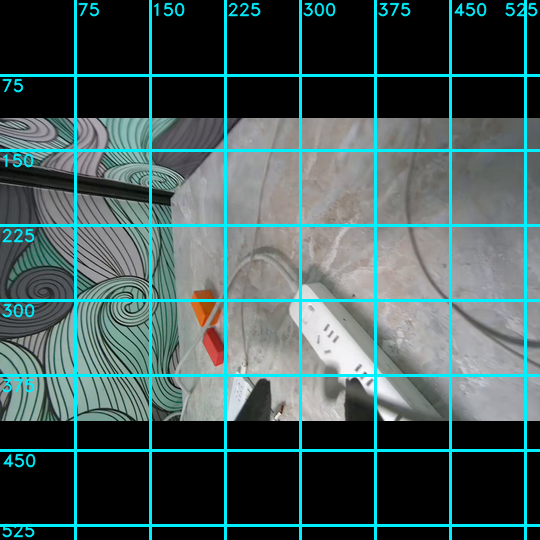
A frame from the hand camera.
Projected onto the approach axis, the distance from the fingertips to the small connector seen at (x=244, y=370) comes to seventeen centimetres.
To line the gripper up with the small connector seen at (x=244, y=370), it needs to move nine centimetres left.
